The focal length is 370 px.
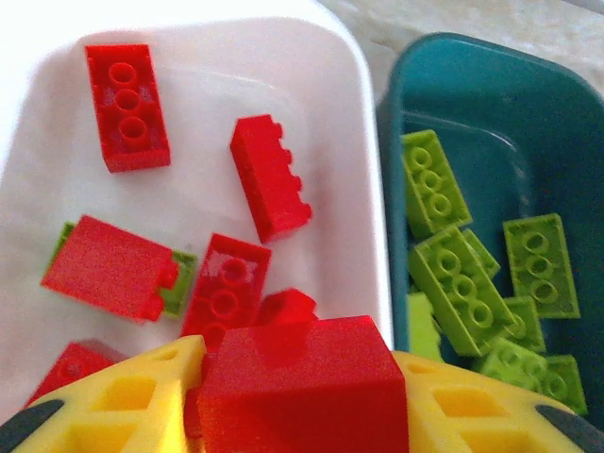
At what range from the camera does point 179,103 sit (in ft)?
0.714

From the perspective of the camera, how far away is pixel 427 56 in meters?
0.210

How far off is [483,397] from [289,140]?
0.626ft

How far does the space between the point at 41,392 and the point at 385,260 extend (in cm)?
14.3

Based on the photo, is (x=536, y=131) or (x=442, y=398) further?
(x=536, y=131)

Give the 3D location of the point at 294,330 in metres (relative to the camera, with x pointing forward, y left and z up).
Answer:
(0.080, 0.000, -0.022)

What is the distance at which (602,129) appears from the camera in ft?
0.768

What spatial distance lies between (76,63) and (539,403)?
0.771ft

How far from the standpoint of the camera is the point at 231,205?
0.213m

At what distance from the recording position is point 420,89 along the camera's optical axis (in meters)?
0.241

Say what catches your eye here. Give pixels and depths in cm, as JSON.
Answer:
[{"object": "white tub", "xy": [363, 142], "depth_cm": 17.5}, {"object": "red brick", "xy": [312, 363], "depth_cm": 6.7}]

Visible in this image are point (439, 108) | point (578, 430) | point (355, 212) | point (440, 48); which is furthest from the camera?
point (439, 108)

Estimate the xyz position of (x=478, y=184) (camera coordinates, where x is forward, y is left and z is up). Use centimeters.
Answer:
(26.8, -13.2, 3.3)

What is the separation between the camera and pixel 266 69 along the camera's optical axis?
0.222 m

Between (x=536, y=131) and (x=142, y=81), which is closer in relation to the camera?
(x=142, y=81)

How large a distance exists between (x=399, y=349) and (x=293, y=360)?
9.9 centimetres

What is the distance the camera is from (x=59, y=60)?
0.604 ft

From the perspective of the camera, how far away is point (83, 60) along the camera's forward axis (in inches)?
7.69
